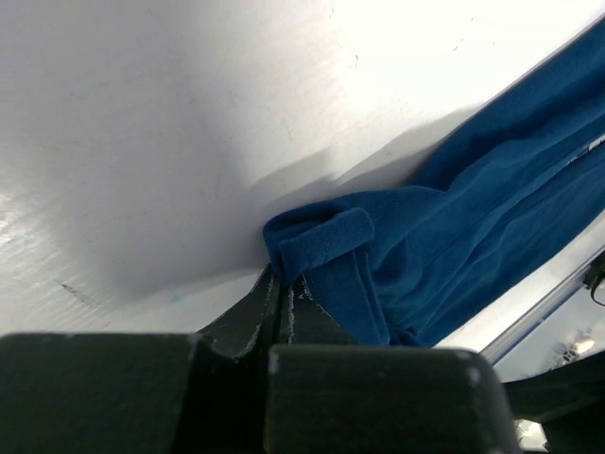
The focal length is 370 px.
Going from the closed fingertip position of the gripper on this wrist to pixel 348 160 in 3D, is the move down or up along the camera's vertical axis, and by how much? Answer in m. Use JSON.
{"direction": "up", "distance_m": 0.045}

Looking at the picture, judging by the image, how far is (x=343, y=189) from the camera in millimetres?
156

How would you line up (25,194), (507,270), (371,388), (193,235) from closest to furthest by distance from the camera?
(371,388)
(25,194)
(193,235)
(507,270)

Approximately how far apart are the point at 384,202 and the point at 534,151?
10.0cm

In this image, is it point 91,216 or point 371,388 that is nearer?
point 371,388

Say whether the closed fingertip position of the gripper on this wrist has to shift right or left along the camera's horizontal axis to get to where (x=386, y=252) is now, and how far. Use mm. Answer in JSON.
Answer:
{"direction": "right", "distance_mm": 44}

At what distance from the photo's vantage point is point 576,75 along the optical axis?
0.188 m

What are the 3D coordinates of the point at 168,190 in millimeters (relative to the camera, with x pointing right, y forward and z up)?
(-41, 114, 12)

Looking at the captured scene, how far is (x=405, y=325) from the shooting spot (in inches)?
9.25

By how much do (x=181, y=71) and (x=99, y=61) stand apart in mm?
19

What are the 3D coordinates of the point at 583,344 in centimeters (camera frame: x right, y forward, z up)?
(73.2, 94.7, -29.9)

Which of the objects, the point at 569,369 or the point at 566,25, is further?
the point at 569,369

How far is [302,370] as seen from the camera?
0.032 meters

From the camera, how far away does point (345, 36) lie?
0.117m

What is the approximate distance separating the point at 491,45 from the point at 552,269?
341 mm

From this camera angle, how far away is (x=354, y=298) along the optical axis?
15.6cm

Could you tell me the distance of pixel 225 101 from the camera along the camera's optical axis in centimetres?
10.8

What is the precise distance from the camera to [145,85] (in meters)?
0.095

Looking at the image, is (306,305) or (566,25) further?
(566,25)

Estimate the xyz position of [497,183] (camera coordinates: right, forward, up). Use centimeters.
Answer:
(10.8, 20.3, 2.6)

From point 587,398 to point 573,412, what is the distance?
2.2 centimetres

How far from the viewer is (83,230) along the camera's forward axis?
10.7 cm

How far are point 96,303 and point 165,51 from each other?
0.272ft

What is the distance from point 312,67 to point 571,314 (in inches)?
28.76

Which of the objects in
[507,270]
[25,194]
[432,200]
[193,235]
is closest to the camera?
[25,194]

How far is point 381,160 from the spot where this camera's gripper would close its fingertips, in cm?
6.3

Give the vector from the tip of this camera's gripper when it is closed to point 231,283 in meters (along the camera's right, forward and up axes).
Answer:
(-0.023, 0.002, -0.004)
